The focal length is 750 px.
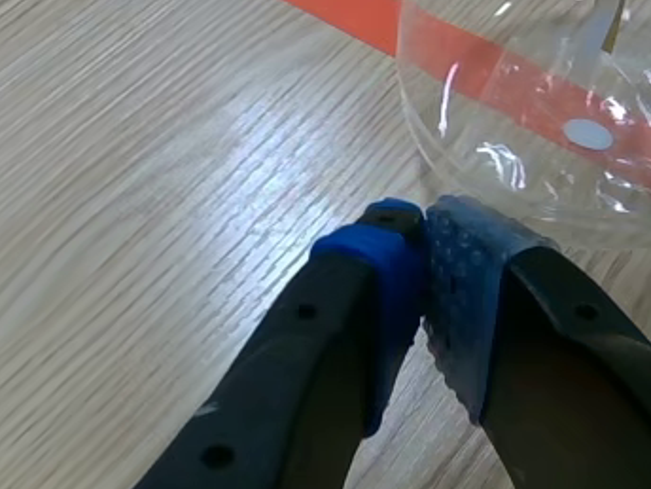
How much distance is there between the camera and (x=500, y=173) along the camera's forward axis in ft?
0.604

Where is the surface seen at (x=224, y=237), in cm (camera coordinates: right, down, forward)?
(-2.5, -0.2, 18.6)

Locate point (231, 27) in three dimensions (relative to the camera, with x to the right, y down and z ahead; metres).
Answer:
(-0.028, -0.066, 0.225)

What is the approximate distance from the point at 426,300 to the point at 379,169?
0.072m

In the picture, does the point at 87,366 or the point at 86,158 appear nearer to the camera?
the point at 87,366

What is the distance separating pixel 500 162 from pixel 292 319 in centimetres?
11.0

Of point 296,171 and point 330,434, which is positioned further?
point 296,171

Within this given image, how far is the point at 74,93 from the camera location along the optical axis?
8.59 inches

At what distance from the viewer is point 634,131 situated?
186mm

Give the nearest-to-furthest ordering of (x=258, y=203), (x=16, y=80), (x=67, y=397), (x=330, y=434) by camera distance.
(x=330, y=434) → (x=67, y=397) → (x=258, y=203) → (x=16, y=80)

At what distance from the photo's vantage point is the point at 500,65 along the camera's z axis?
203 mm

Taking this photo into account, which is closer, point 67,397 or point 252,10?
point 67,397

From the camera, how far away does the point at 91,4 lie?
239 mm

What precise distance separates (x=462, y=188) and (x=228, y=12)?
0.098 meters

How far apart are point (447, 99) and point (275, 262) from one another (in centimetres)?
6.5

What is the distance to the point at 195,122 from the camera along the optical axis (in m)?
0.206

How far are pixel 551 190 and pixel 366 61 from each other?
0.066 meters

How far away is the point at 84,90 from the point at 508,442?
6.50 inches

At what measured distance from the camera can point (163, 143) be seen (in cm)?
20.4

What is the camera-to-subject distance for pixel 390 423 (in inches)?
6.12

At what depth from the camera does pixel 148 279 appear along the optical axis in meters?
0.182

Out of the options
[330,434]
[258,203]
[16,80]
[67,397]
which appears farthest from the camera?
[16,80]

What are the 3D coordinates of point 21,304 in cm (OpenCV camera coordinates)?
(-7.3, 1.4, 18.3)
